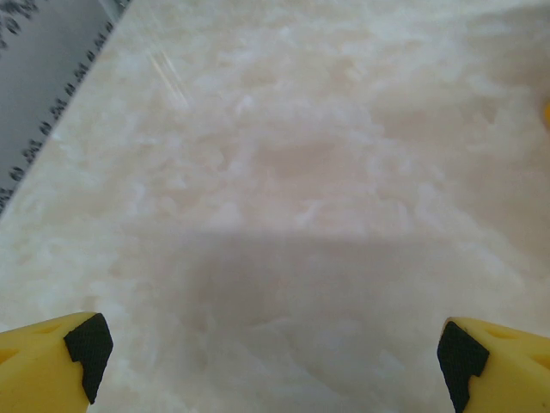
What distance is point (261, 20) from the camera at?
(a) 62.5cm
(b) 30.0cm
b

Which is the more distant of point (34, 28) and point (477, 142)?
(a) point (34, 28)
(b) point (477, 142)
a

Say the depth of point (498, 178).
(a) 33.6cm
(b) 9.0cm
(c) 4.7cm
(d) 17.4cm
d

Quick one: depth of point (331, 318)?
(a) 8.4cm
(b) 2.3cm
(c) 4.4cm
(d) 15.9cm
d

